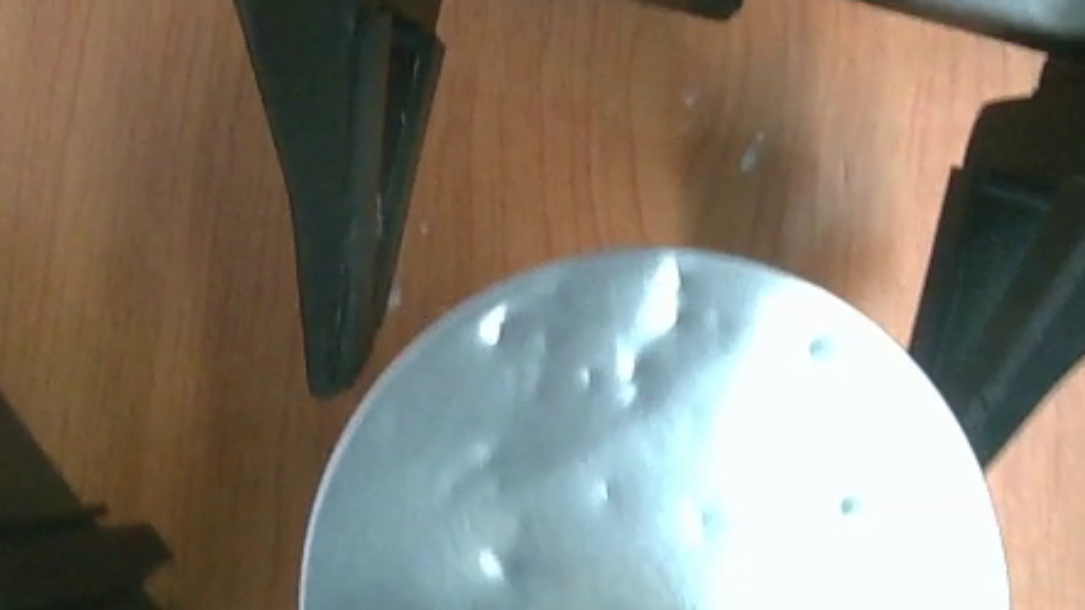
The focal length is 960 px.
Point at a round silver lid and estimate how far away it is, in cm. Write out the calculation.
Position in the image: (645, 456)
Opposite edges: (302, 586), (1007, 586)
Apparent span = 1007 - 302 = 705 px
Real span ~ 8.3 cm
Distance from the camera = focal length * real span / apparent span = 960 * 8.3 / 705 = 11.3 cm
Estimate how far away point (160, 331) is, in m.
0.21
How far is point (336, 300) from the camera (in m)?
0.14
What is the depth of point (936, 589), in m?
0.11
